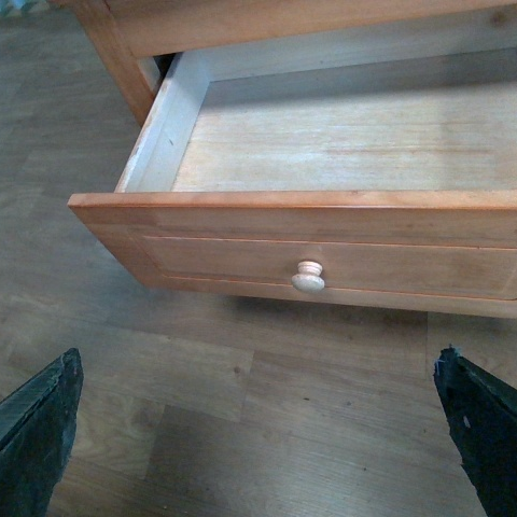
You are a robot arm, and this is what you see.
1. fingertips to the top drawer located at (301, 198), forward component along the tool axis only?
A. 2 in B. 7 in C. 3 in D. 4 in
B
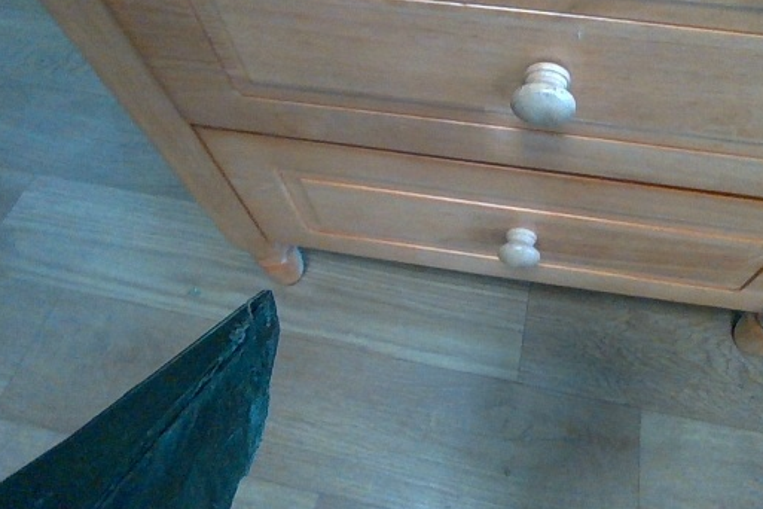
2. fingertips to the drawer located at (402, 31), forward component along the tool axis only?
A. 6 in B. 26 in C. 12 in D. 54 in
A
